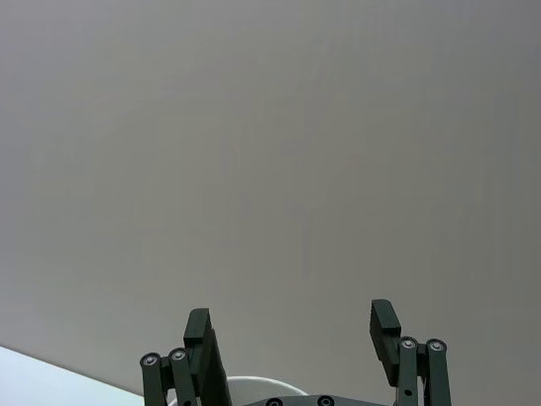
From the viewpoint of this photo, the spot at pixel (448,112) is 256 mm away.
In camera coordinates, the spot at pixel (487,295) has a depth of 258 mm.
Seen from the camera, the spot at pixel (527,336) lies at a depth of 252 mm.
Comparing the spot at pixel (436,362) with the spot at pixel (31,290), the nearer to the camera is the spot at pixel (436,362).
Straight-line distance, the spot at pixel (436,362) to the spot at pixel (129,68): 337 mm.
